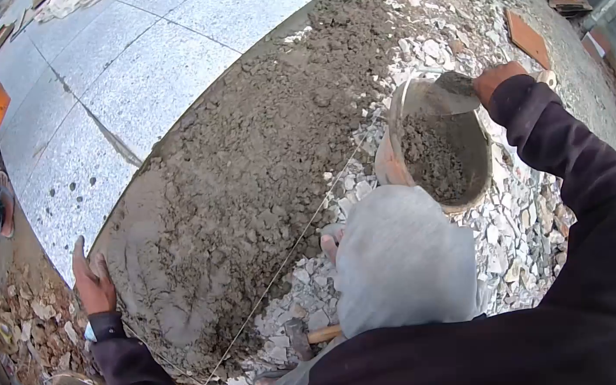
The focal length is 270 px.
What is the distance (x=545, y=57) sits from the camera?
41.65 inches

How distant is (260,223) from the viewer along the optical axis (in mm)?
571

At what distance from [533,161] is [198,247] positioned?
600 millimetres

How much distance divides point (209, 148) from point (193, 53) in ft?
1.045

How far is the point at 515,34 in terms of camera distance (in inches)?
42.79

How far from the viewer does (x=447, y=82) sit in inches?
14.96

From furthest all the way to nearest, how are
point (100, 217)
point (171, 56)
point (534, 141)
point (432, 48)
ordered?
point (432, 48) > point (171, 56) > point (100, 217) > point (534, 141)

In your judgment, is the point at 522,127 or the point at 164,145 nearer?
the point at 522,127

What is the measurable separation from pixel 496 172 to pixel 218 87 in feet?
3.111

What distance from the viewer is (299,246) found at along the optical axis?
1.992 feet

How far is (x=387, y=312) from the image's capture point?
0.883ft

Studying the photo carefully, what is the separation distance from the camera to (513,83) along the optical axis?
0.736 feet

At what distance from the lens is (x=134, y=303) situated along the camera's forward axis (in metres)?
0.480

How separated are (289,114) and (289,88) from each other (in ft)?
0.275

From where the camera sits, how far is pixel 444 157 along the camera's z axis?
2.074 ft

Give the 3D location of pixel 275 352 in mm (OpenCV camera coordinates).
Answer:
(-84, 386, 562)

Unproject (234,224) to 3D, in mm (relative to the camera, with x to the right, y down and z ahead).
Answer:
(-160, 70, 561)

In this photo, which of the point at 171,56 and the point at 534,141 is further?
the point at 171,56

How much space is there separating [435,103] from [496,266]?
586 mm

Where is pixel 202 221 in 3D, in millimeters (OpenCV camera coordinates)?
(-229, 63, 547)

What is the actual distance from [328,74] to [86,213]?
793 mm

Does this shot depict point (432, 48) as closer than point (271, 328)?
No

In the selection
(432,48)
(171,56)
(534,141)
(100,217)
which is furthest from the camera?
(432,48)
